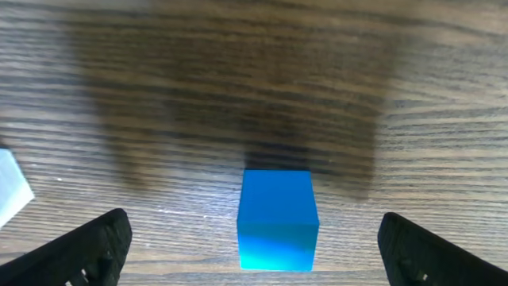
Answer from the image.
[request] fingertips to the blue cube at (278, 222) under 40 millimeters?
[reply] Yes.
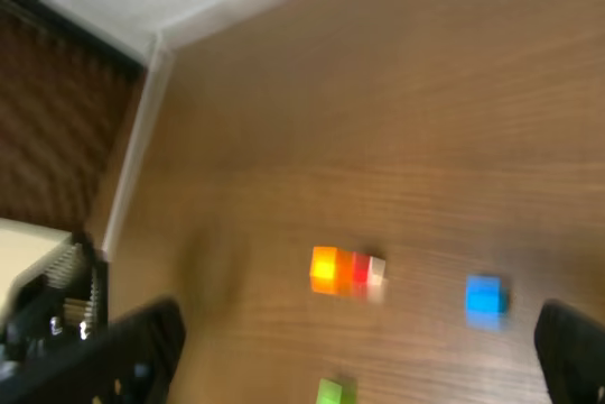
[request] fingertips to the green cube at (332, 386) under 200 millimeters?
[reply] No.
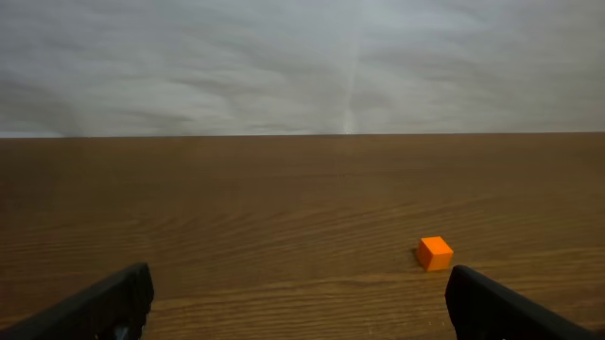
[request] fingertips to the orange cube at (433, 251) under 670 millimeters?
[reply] Yes.
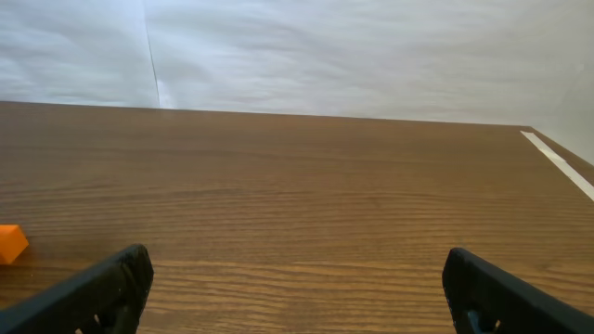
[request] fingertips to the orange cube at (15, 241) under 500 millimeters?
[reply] Yes.
